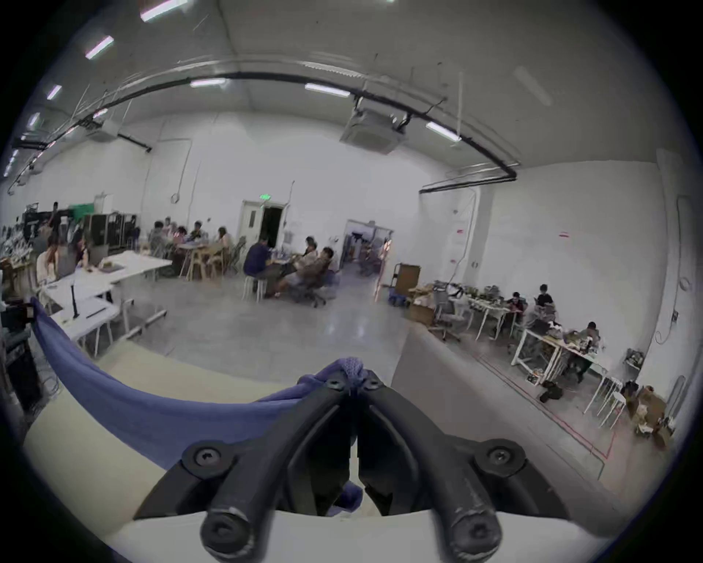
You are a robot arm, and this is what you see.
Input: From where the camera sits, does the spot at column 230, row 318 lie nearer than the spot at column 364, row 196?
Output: Yes
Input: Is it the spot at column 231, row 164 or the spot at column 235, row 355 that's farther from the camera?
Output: The spot at column 231, row 164
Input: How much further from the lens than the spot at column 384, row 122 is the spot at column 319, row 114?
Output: 244 cm
